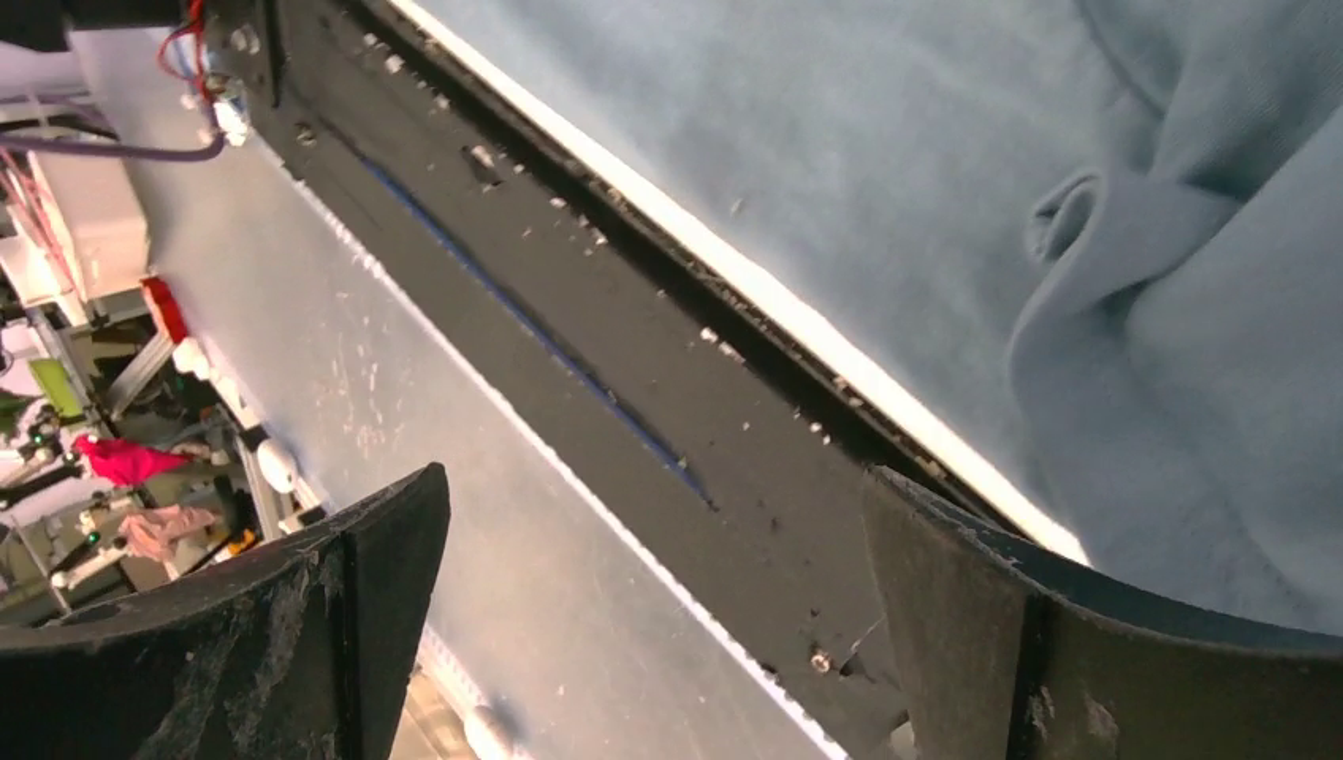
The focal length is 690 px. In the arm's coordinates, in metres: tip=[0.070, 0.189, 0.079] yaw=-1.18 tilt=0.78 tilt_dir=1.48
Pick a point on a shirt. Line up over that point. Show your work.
Shirt: at (1117, 238)
Where the gripper would land: (833, 353)
Gap right in the image ≈ 0.062 m
Gap up in the image ≈ 0.052 m
Image right, in the arm's axes = (cos(yaw), sin(yaw)) = (cos(-1.18), sin(-1.18)) = (0.381, -0.925)
Image up, in the arm's axes = (-sin(yaw), cos(yaw)) = (0.925, 0.381)
Move = gap right · image right + gap up · image up = 0.062 · (0.381, -0.925) + 0.052 · (0.925, 0.381) = (0.072, -0.038) m
New position = tip + move = (0.070, 0.189) + (0.072, -0.038) = (0.142, 0.151) m
Length of the move = √(0.072² + (-0.038)²) = 0.081 m
Lined up before the move (within 0.02 m)? 0.081 ≥ 0.02, so no
